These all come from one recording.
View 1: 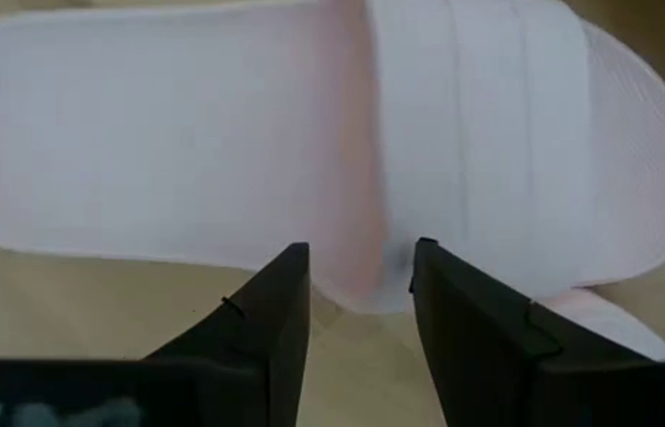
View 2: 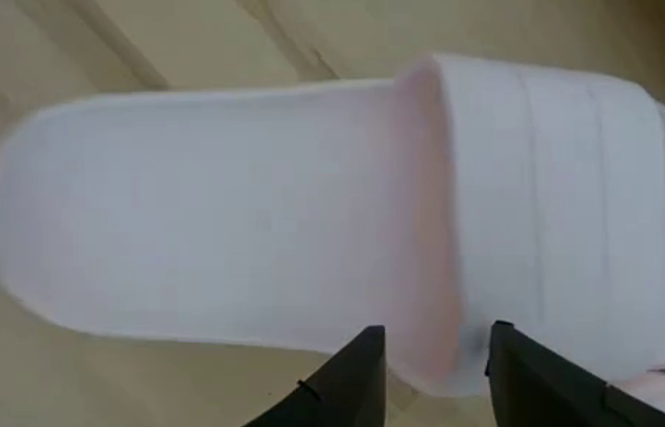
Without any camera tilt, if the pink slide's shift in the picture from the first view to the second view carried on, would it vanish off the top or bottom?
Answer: Bottom
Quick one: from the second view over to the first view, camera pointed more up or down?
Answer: Down
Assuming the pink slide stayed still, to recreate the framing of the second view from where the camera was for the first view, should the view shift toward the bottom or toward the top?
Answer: Toward the top
